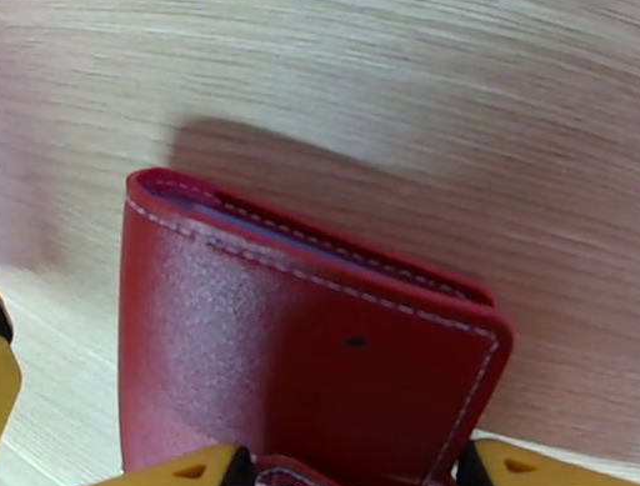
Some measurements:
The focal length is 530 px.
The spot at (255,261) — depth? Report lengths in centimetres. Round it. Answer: That's 9 cm.
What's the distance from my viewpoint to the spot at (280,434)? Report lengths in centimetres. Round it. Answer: Maybe 9 cm.
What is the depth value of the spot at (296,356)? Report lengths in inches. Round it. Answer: Maybe 3 in.
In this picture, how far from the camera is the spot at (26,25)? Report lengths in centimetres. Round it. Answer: 11 cm, roughly.
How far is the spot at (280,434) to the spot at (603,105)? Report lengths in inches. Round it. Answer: It comes to 3 in.
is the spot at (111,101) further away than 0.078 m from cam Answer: yes
